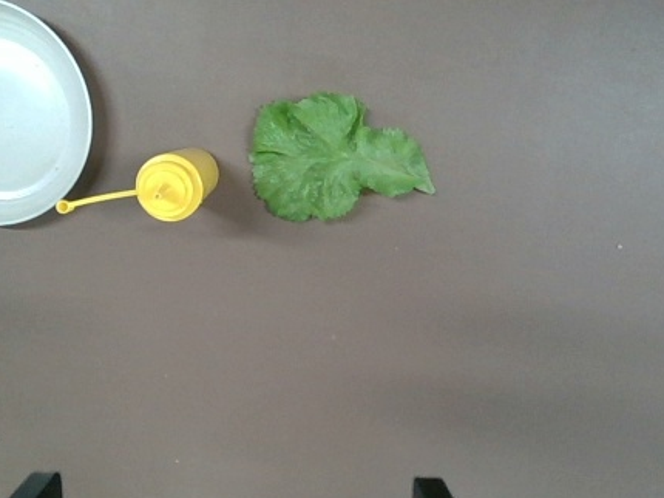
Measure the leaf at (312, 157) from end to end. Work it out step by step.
Real size ≈ 14.7 cm
Edge pixels: (251, 170), (410, 138)
Apparent size = √((410 − 251)² + (170 − 138)²) = 162 px
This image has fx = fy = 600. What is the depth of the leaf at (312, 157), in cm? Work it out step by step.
Distance = focal length × real size ÷ apparent size = 600 × 14.7 ÷ 162 = 54.4 cm
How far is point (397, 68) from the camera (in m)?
0.533
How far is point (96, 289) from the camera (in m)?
0.591
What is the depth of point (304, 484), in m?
0.632
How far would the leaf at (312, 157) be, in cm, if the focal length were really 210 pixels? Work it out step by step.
Distance = focal length × real size ÷ apparent size = 210 × 14.7 ÷ 162 = 19.1 cm
